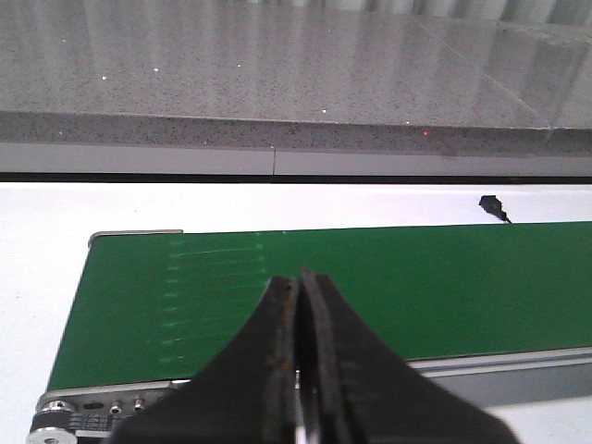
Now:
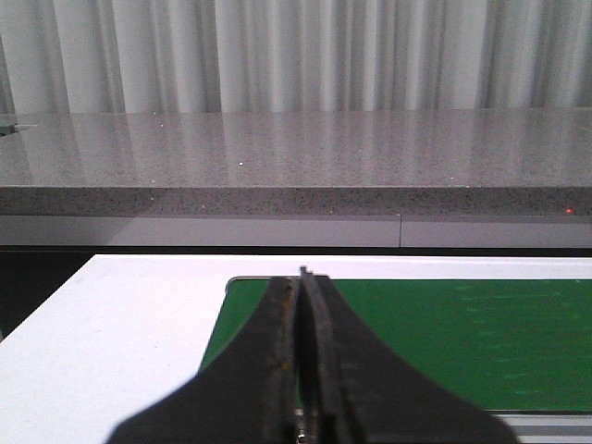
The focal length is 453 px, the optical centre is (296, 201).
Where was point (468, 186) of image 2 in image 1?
[337, 122]
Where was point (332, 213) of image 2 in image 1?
[206, 144]
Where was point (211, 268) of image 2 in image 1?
[76, 201]
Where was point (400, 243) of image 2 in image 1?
[273, 172]
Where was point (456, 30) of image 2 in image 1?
out of view
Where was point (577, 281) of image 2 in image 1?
[412, 228]
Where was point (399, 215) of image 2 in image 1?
[272, 148]
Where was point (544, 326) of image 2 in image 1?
[378, 275]
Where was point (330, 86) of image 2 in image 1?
out of view
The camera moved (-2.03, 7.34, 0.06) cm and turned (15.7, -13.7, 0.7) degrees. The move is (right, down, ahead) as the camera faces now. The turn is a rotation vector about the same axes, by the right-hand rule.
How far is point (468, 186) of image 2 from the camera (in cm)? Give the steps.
Same point in image 1: (337, 122)
Lens distortion: small
With the camera's turn undone = (337, 122) rotated by (-15.7, 13.7, -0.7) degrees = (450, 246)
Parallax in y = 246 − 186 = 60 px
Pixels from centre = 246 − 201 = 45 px
Depth = (focal length × move down − pixels from centre × move ahead) ÷ parallax = (453 × 7.34 − 45 × 0.06) ÷ 60 = (3325.02 − 2.7) ÷ 60 = 3322.32 ÷ 60 = 55.4 cm
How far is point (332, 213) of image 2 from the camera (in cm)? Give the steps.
Same point in image 1: (206, 144)
Lens distortion: small
With the camera's turn undone = (206, 144) rotated by (-15.7, 13.7, -0.7) degrees = (316, 270)
Parallax in y = 270 − 213 = 57 px
Pixels from centre = 270 − 201 = 69 px
Depth = (focal length × move down − pixels from centre × move ahead) ÷ parallax = (453 × 7.34 − 69 × 0.06) ÷ 57 = (3325.02 − 4.14) ÷ 57 = 3320.88 ÷ 57 = 58.3 cm
